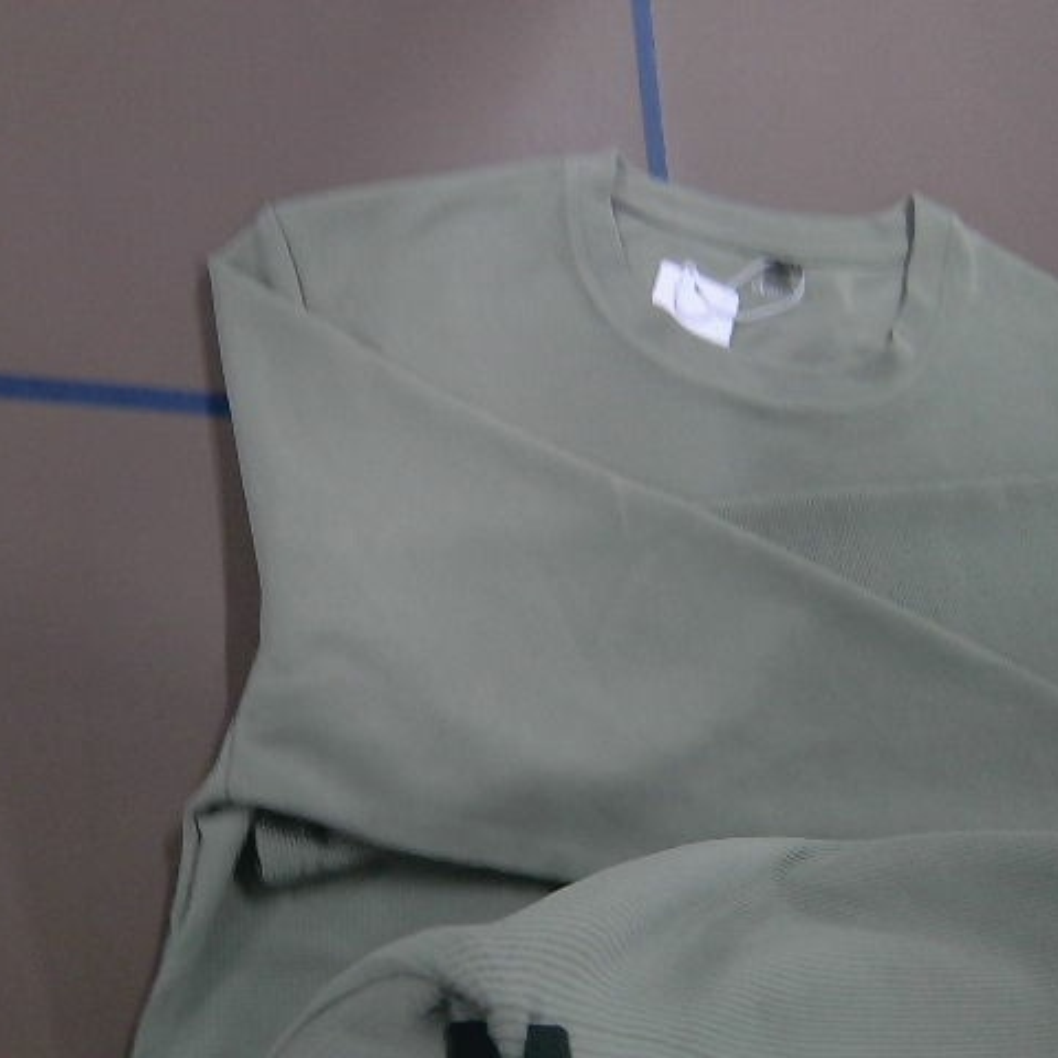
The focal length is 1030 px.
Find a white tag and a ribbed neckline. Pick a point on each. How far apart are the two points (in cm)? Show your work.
White tag: at (702, 303), depth ≈ 44.0 cm
Ribbed neckline: at (907, 236), depth ≈ 47.2 cm
Difference across the image ≈ 11.0 cm
Depth difference = 47.2 - 44.0 = 3.2 cm
Distance = sqrt(difference across the image^2 + depth difference^2) = sqrt(11.0^2 + 3.2^2) = 11.5 cm
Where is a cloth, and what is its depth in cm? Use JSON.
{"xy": [627, 589], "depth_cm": 38.9}
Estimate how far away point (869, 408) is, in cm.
43.7
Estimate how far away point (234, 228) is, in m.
0.42
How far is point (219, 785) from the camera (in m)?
0.34
